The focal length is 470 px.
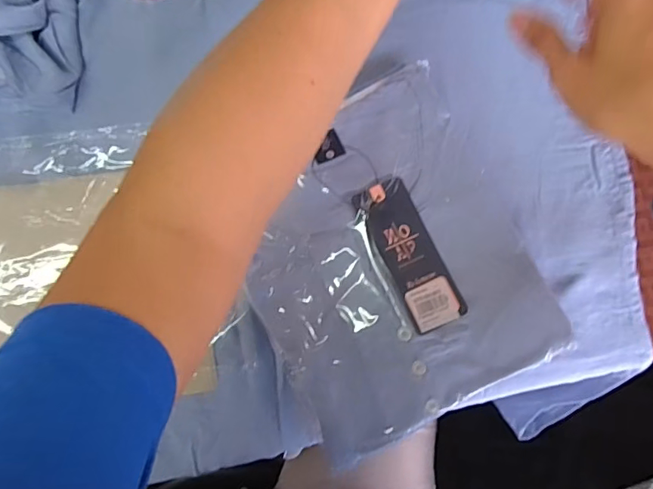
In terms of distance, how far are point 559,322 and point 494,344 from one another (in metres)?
0.056

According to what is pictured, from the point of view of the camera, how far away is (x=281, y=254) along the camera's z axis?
0.380 meters

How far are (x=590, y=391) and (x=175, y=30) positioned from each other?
510 mm

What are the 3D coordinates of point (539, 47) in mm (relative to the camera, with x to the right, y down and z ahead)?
(129, -119, 285)

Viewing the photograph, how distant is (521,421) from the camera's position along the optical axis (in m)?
0.474

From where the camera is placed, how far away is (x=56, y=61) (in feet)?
1.319

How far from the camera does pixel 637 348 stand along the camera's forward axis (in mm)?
412

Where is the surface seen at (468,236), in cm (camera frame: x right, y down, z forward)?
(11.3, -0.7, 37.3)

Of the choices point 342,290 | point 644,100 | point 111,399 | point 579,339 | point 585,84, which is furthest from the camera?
point 579,339

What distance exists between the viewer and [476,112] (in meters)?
0.425

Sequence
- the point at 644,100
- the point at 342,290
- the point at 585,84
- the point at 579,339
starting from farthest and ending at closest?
the point at 579,339, the point at 342,290, the point at 585,84, the point at 644,100

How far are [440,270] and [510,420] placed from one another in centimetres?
22.0

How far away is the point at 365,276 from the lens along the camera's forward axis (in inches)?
14.43

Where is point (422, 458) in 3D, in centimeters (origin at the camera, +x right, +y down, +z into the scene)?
(10.6, 23.6, 51.7)

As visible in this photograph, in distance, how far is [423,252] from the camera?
0.369 metres

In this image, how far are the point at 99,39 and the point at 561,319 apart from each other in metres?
0.449

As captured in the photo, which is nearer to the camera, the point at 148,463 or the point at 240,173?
the point at 148,463

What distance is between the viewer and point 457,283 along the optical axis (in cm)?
36.5

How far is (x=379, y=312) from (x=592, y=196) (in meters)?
0.222

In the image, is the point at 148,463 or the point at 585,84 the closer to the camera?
the point at 148,463

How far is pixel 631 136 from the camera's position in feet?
0.805

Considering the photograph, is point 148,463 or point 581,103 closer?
point 148,463

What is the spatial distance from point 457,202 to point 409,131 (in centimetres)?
7.0
